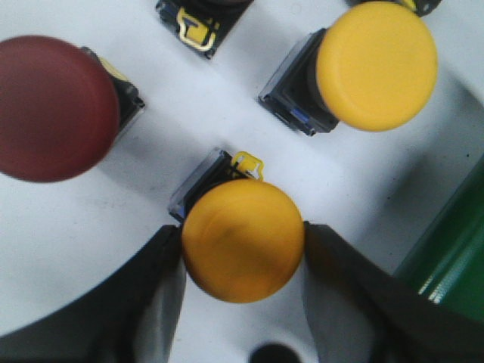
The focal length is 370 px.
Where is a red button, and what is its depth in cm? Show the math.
Location: (59, 110)
Edges: (59, 40), (59, 179)
Size in pixels = 179 - 40 = 139 px
True size ≈ 3.6 cm
Distance from the camera = focal length * true size / size in pixels = 370 * 3.6 / 139 = 9.6 cm
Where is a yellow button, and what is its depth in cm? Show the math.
Location: (376, 62)
Edges: (316, 66), (437, 66)
Size in pixels = 437 - 316 = 121 px
True size ≈ 3.7 cm
Distance from the camera = focal length * true size / size in pixels = 370 * 3.7 / 121 = 11.3 cm
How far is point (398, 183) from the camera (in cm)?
19.9
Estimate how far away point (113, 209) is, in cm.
17.4
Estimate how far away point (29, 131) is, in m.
0.095
